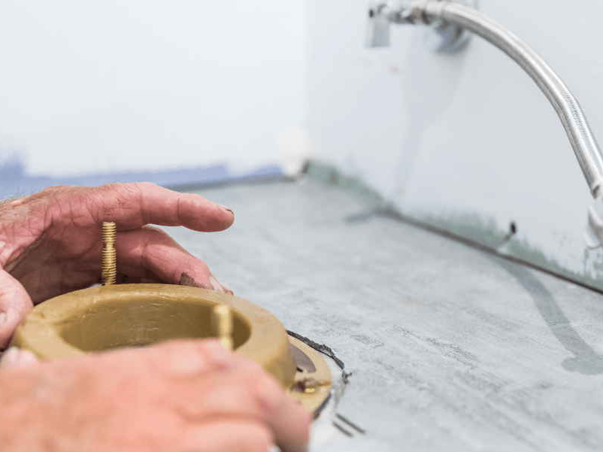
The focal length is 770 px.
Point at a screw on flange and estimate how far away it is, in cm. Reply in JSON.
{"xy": [109, 254], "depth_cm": 41.4}
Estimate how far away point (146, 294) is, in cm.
39.3
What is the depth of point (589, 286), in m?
0.513
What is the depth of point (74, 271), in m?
0.456
